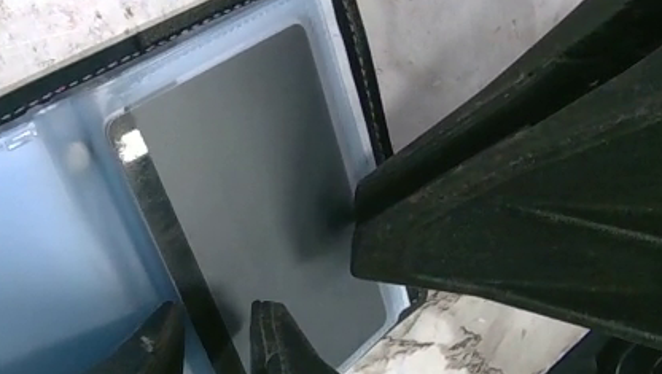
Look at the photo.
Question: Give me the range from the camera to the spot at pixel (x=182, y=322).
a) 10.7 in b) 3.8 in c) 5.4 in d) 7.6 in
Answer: c

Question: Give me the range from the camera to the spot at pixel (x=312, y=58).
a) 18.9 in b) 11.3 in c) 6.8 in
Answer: c

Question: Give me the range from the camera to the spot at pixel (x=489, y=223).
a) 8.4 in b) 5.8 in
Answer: b

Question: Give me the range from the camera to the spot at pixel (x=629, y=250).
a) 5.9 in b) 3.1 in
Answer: a

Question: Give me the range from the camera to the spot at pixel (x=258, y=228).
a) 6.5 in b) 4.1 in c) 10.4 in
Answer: a

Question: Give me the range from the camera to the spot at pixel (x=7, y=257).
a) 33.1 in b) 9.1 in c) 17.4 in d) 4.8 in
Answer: d

